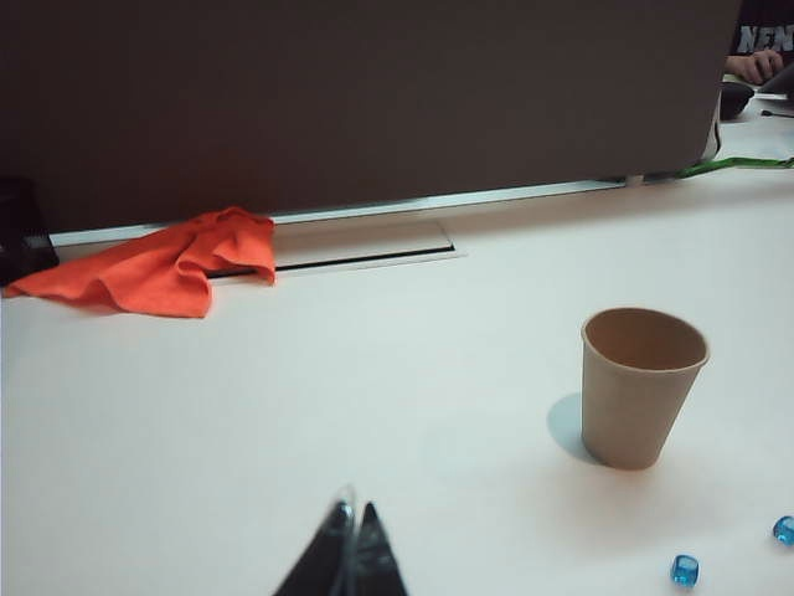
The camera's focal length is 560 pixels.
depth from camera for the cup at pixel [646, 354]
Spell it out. Thirty-nine centimetres.
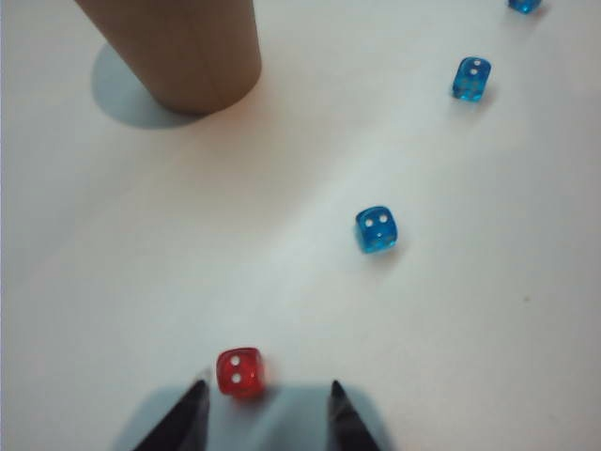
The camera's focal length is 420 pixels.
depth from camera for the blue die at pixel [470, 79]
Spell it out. Sixteen centimetres.
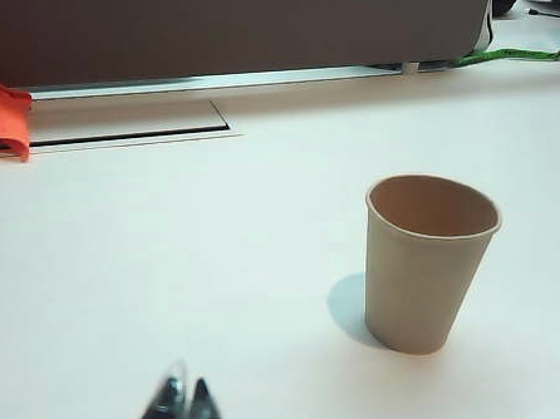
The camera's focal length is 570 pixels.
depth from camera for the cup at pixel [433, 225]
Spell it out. Thirty-seven centimetres.
